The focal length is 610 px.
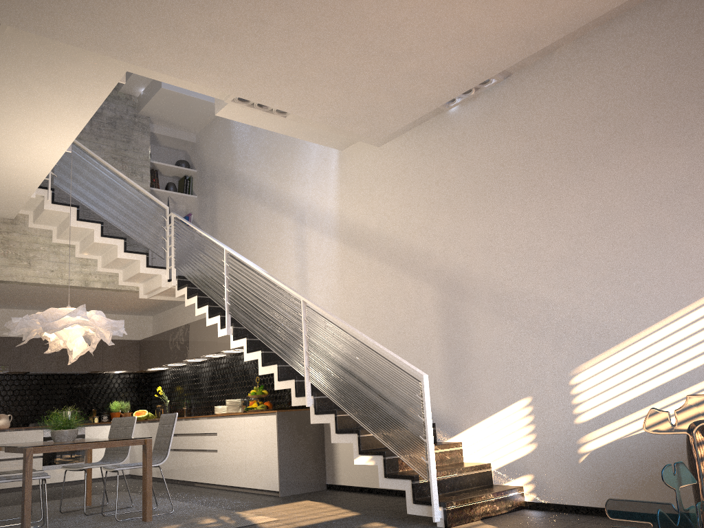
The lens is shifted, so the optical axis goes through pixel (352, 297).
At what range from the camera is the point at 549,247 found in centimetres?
475

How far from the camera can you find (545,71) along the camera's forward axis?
4.89 m

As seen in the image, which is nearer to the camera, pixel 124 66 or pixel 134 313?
pixel 124 66

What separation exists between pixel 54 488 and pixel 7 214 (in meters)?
3.91

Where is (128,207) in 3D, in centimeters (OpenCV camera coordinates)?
(-294, -118, 800)

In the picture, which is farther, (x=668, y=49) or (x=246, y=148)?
(x=246, y=148)

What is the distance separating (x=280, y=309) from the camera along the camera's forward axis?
19.5 feet

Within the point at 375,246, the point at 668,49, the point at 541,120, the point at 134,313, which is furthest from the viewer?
the point at 134,313

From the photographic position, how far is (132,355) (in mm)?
10285

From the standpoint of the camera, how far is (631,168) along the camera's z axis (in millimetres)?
4288

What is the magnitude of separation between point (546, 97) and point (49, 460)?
8.31 m

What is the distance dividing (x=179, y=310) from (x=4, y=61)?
5895mm

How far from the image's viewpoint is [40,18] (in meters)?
3.89

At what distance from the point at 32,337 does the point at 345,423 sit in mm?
3000

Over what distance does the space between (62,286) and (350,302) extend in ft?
13.9

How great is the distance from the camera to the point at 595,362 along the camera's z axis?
440 cm

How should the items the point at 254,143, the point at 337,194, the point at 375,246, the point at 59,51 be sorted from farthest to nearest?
the point at 254,143
the point at 337,194
the point at 375,246
the point at 59,51

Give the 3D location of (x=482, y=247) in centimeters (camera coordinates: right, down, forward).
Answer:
(113, -44, 526)

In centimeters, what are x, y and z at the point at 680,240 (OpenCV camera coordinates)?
(216, -37, 399)

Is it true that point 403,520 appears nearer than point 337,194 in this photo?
Yes

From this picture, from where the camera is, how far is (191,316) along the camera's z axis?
31.9 feet

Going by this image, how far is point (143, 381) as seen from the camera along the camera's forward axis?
35.0ft

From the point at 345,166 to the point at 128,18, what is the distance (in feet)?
10.6
